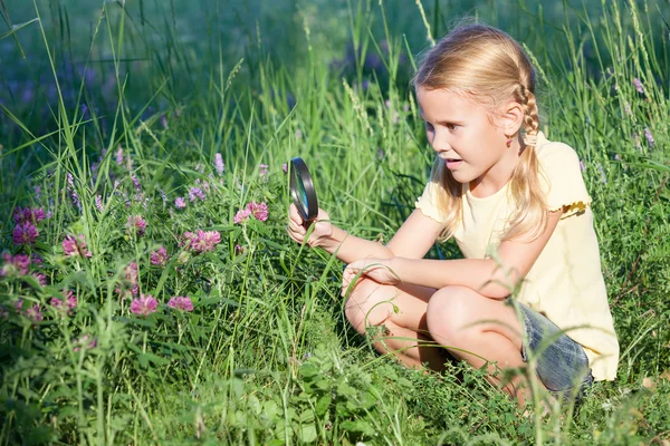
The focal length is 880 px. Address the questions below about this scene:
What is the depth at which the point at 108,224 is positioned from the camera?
8.02ft

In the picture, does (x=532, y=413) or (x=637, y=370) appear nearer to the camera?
(x=532, y=413)

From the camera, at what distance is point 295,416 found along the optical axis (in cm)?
222

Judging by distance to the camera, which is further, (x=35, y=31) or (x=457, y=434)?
(x=35, y=31)

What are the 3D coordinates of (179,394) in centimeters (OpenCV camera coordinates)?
(-37, 41, 212)

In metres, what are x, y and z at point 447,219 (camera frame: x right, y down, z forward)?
(0.36, -0.01, 2.86)

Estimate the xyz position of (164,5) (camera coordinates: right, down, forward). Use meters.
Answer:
(-1.81, -2.32, 9.38)

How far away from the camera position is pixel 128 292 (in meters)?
2.01

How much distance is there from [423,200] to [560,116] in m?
0.97

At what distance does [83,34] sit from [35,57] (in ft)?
3.61

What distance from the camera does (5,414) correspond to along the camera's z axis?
2.04 meters

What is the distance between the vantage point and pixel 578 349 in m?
2.61

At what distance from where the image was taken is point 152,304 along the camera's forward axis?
6.96 feet

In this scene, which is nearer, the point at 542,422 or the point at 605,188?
the point at 542,422

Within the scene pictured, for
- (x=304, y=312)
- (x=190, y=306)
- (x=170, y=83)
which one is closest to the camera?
(x=190, y=306)

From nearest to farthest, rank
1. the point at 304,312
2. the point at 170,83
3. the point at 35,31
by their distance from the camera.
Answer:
1. the point at 304,312
2. the point at 170,83
3. the point at 35,31

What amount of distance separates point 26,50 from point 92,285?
17.5ft

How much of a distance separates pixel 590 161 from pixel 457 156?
839mm

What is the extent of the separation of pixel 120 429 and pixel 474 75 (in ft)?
4.49

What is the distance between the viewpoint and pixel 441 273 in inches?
103

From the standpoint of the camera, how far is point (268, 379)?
97.5 inches

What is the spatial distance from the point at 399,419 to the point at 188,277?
0.71 metres

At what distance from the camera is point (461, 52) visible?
8.41 feet
